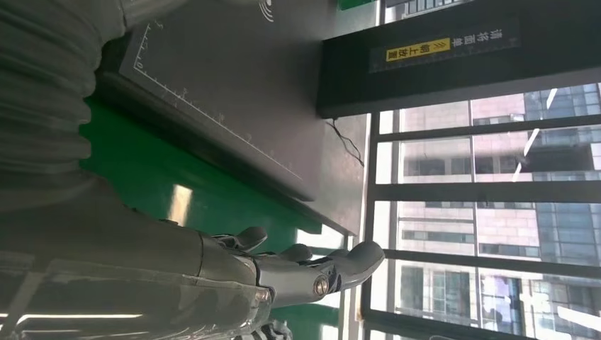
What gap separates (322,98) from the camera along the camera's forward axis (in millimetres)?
538

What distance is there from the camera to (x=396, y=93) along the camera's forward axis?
482 mm

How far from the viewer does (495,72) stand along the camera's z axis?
1.378 ft

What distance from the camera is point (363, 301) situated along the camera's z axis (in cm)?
265.9

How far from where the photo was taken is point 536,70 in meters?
0.396

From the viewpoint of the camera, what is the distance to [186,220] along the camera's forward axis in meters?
0.372

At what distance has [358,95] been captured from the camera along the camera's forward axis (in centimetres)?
51.0

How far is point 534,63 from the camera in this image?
0.401m
